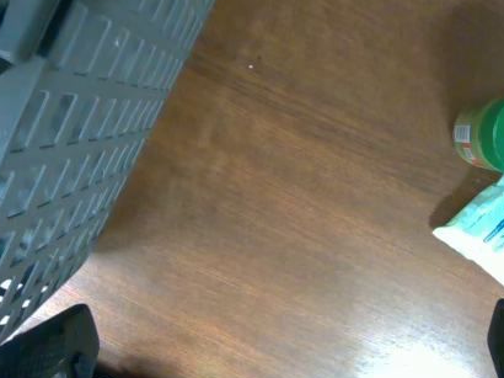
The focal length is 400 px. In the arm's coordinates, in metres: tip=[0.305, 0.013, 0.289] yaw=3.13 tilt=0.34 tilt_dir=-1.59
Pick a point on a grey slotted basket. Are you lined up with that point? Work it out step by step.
Grey slotted basket: at (58, 118)
Going straight down, the gripper lands at: (295, 183)
Error right in the picture ≈ -0.110 m
Error up in the picture ≈ 0.052 m
Picture right, in the arm's axes = (cos(yaw), sin(yaw)) = (cos(3.13), sin(3.13)) = (-1.000, 0.012)
Picture up, in the arm's axes = (-sin(yaw), cos(yaw)) = (-0.012, -1.000)
Move = error right × picture right + error up × picture up = -0.110 × (-1.000, 0.012) + 0.052 × (-0.012, -1.000) = (0.109, -0.053) m
New position = tip + move = (0.305, 0.013) + (0.109, -0.053) = (0.414, -0.040) m
Distance to move = √(0.109² + (-0.053)²) = 0.121 m
Lined up (within 0.02 m)? 0.121 ≥ 0.02, so no
